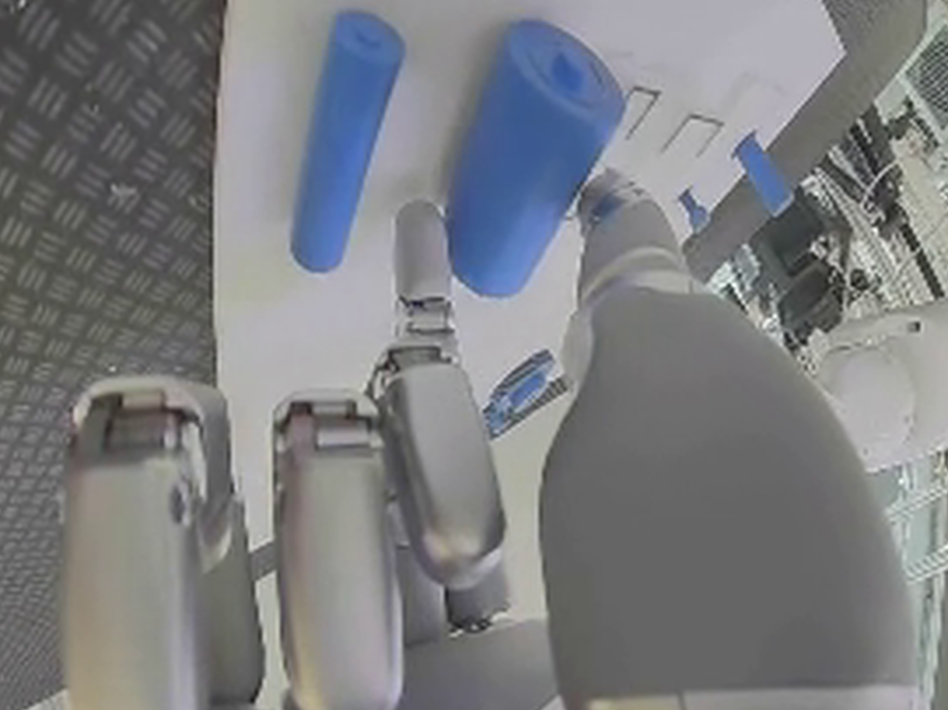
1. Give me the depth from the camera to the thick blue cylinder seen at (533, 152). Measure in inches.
It's 4.3 in away.
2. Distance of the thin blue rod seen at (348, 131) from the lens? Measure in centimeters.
That's 8.5 cm.
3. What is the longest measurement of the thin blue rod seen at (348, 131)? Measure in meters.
I'd say 0.050 m.
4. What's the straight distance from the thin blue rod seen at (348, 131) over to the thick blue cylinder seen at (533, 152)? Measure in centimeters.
My estimate is 4.4 cm.
